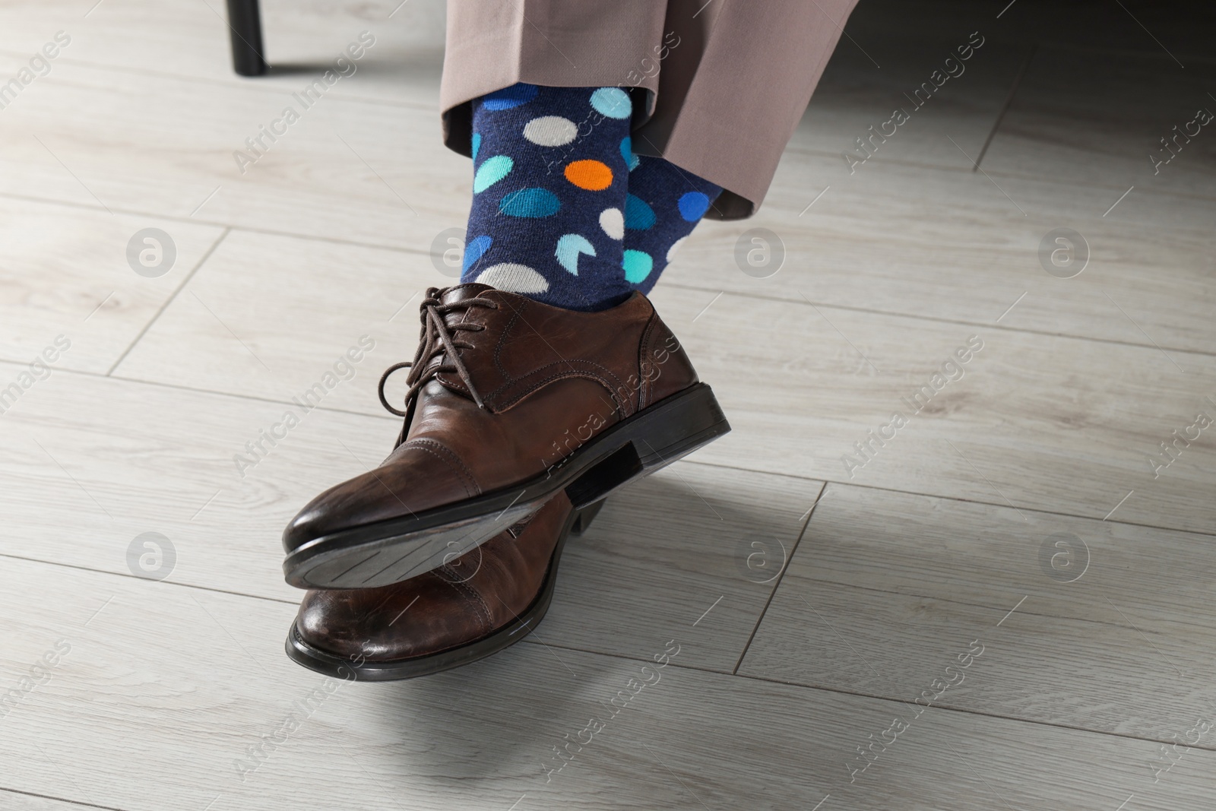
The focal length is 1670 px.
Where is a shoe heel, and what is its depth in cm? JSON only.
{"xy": [653, 443], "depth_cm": 102.6}
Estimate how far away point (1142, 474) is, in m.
1.143
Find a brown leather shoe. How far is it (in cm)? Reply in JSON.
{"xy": [502, 431], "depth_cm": 95.6}
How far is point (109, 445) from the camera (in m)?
1.165
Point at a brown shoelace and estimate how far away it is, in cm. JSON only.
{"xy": [435, 346], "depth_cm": 98.4}
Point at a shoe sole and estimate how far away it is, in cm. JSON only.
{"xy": [510, 504], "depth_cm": 93.8}
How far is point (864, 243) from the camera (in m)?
1.418
